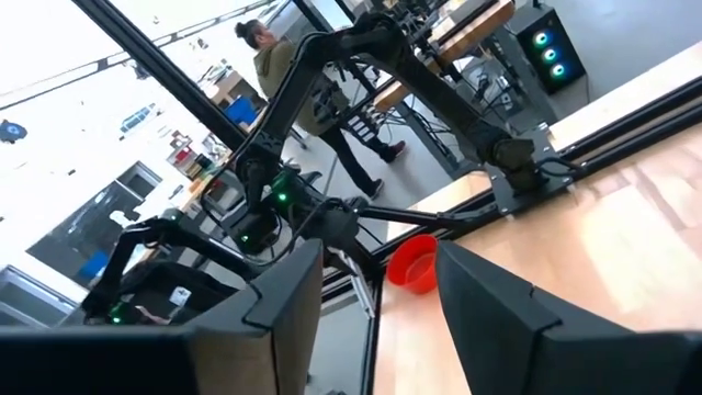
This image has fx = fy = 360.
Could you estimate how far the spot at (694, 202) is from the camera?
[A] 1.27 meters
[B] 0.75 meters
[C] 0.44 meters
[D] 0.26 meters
C
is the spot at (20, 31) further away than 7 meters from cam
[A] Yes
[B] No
B
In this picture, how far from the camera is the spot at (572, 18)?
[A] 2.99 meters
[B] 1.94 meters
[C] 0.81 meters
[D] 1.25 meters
A
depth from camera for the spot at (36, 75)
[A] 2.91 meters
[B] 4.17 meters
A
